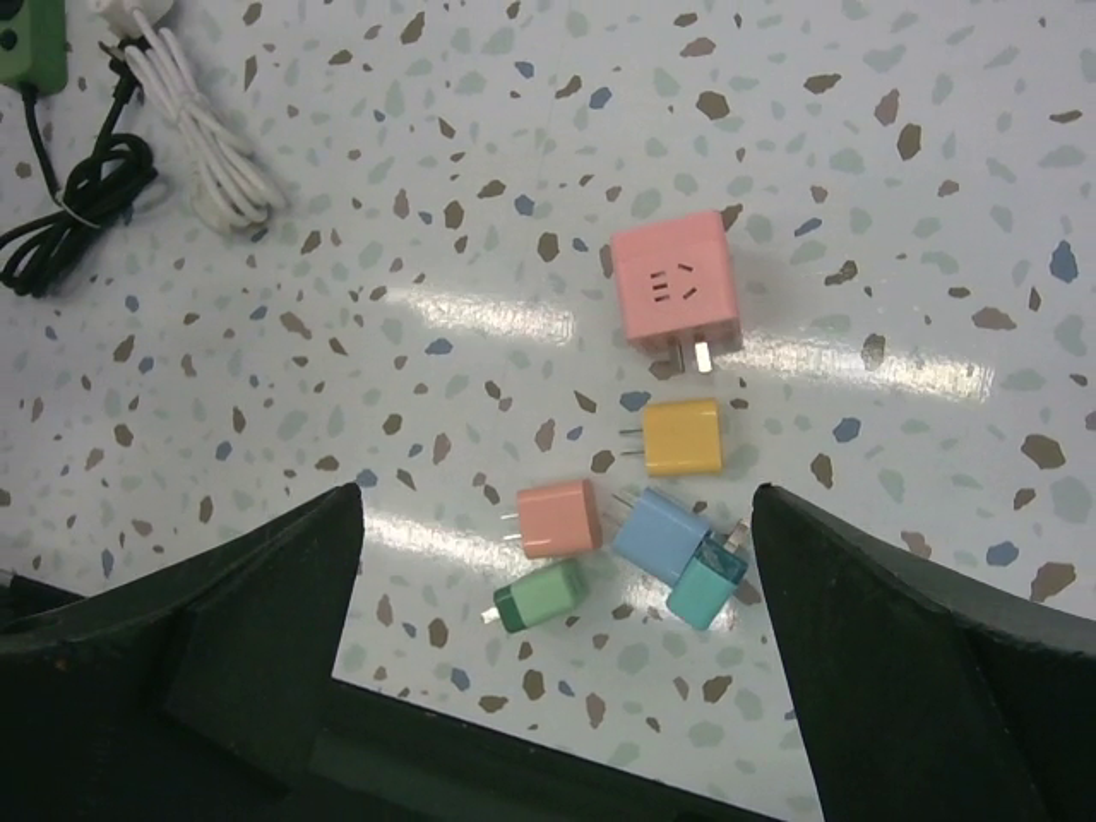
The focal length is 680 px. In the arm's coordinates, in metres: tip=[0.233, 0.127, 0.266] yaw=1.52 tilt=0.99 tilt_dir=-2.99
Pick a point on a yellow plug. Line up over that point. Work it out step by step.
Yellow plug: at (682, 444)
Where the gripper would land: (685, 488)
Error right in the image ≈ 0.002 m
Error up in the image ≈ 0.025 m
Image right, in the arm's axes = (cos(yaw), sin(yaw)) = (cos(1.52), sin(1.52)) = (0.051, 0.999)
Image up, in the arm's axes = (-sin(yaw), cos(yaw)) = (-0.999, 0.051)
Move = error right × image right + error up × image up = 0.002 × (0.051, 0.999) + 0.025 × (-0.999, 0.051) = (-0.025, 0.003) m
New position = tip + move = (0.233, 0.127) + (-0.025, 0.003) = (0.208, 0.130) m
Length of the move = √((-0.025)² + 0.003²) = 0.025 m
Lined up already (within 0.02 m)? 0.025 ≥ 0.02, so no
